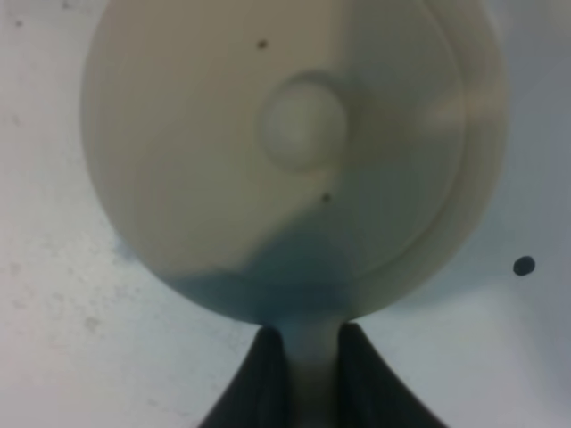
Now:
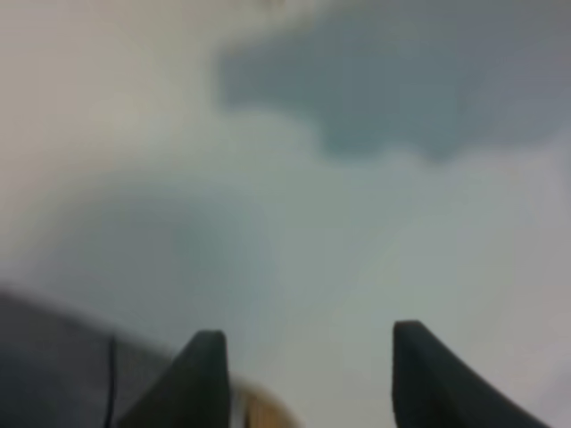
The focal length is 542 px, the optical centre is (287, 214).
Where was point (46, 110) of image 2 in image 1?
out of view
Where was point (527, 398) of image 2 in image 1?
out of view
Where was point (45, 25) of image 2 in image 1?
out of view
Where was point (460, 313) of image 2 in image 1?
out of view
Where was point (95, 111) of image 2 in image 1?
out of view
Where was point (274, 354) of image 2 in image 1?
out of view
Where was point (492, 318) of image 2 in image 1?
out of view
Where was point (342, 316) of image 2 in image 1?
out of view
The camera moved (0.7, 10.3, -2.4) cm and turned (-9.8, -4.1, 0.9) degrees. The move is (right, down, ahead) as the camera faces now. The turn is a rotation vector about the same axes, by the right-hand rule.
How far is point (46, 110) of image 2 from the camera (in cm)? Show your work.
Same point in image 1: out of view, so can't triangulate
Depth ≈ 22.4 cm
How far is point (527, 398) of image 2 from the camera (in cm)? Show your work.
Same point in image 1: out of view, so can't triangulate
Depth ≈ 27.6 cm
